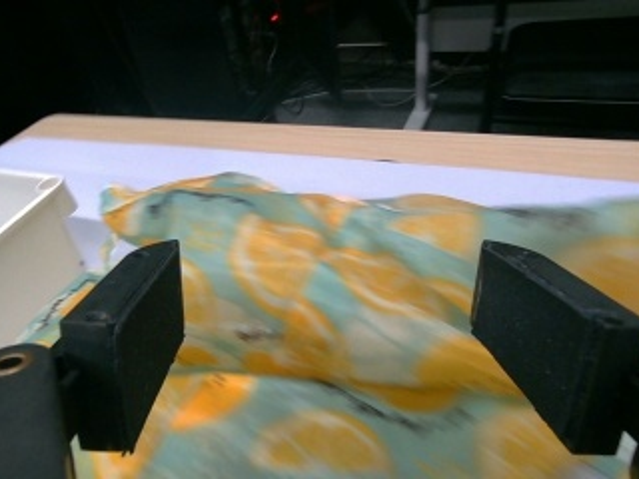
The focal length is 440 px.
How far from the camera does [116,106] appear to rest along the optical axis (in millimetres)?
1475

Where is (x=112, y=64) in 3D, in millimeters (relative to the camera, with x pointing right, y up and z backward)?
(-697, 589, -1409)

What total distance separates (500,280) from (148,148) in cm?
45.8

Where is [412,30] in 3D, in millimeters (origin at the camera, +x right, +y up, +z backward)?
(370, 839, -1768)

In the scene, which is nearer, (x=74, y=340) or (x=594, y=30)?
(x=74, y=340)

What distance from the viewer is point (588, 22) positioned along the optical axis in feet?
3.493

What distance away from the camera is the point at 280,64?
191.2 cm

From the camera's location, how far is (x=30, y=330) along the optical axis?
0.947 ft

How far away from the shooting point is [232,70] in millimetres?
1594

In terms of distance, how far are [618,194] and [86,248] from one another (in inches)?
16.59

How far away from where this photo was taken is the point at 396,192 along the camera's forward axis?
36.5cm

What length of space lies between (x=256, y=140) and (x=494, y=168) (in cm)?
23.8

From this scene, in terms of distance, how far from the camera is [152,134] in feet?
1.684

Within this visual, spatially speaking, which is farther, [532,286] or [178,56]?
[178,56]

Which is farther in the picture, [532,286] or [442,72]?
[442,72]

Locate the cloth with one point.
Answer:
(326, 260)

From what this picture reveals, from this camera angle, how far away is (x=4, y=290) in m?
0.268

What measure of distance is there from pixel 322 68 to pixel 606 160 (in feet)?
4.900
